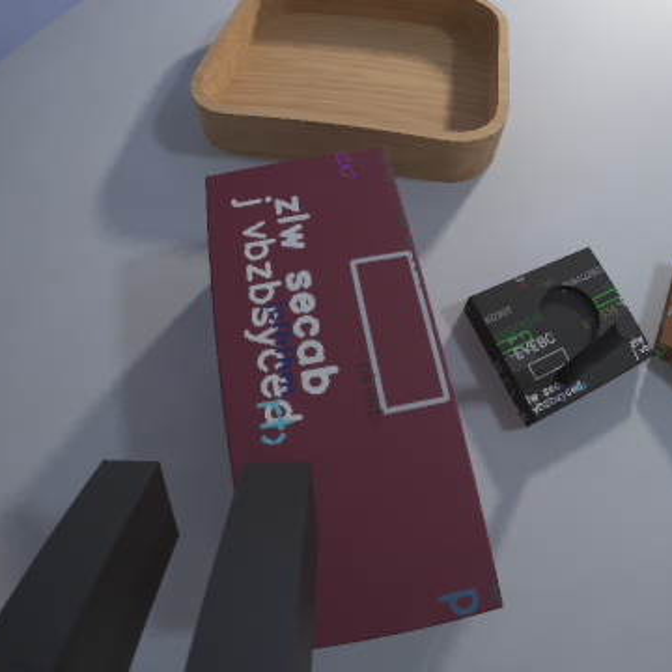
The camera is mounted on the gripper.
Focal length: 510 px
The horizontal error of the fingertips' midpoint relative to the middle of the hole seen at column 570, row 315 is 14.1 centimetres.
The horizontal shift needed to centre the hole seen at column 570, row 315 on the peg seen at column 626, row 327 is 2.7 centimetres.
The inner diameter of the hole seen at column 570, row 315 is 2.8 centimetres.
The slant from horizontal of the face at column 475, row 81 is 0°.
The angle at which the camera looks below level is 69°.
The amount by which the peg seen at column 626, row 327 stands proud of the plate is 5.3 centimetres.
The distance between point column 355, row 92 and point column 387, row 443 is 20.1 centimetres.
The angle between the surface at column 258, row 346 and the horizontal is 0°.
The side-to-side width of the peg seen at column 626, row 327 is 0.7 centimetres.
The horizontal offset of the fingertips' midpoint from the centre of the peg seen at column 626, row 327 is 12.3 centimetres.
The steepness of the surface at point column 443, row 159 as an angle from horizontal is 90°.
